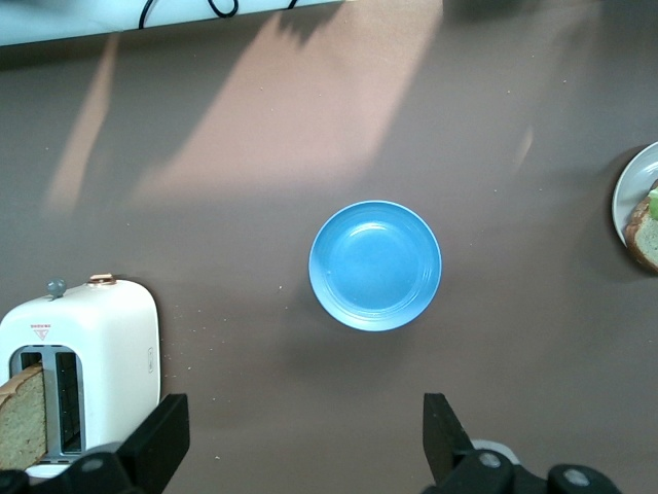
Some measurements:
**Should you shift left or right to be lined up with the toaster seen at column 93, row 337? Reply in plain English.**
Pretty sure it's left.

